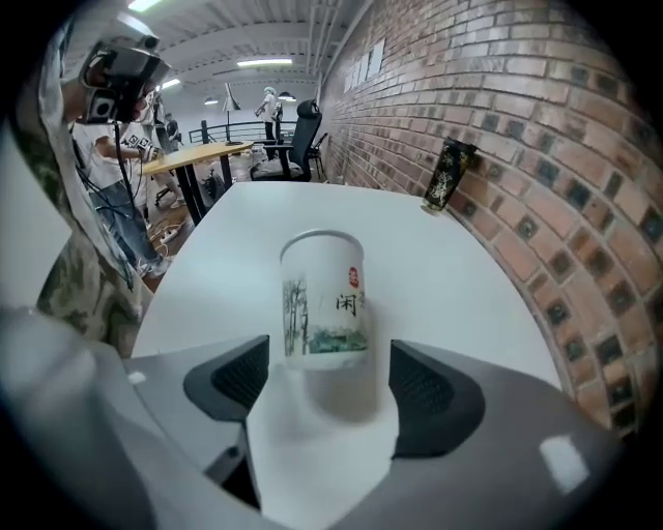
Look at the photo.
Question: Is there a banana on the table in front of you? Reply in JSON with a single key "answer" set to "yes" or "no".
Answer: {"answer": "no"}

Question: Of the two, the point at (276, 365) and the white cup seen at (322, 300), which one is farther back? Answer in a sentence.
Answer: Out of the point at (276, 365) and the white cup seen at (322, 300), the one further from the camera is the point at (276, 365).

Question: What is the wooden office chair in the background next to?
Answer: The office chair is black rather than wooden, and it is next to the table with the yellowish wooden top.

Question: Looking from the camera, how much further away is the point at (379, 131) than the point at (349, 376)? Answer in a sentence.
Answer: Depth-wise, the point at (379, 131) exceeds the point at (349, 376) by 65.0 centimeters.

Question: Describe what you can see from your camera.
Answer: Your gripper's two dark-tipped jaws are open toward a paper cup printed with trees and Chinese characters on a white table, with a brick wall to the right and people and office furniture in the background.

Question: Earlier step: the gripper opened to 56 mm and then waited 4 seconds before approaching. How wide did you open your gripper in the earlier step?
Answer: I opened my gripper to 56 mm.

